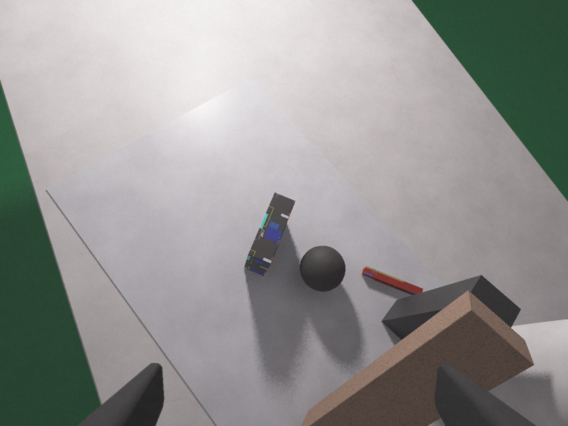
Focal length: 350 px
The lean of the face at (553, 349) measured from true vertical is 0 degrees.
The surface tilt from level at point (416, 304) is 90 degrees.
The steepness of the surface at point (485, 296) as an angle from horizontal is 0 degrees.
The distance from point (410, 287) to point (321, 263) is 14.5 cm.
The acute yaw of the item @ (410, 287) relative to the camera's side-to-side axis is 19 degrees.
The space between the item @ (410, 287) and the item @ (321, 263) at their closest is 3.7 cm.
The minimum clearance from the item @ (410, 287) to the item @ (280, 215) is 12.4 cm.
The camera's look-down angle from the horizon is 66 degrees.
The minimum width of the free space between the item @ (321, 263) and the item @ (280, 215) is 3.6 cm.
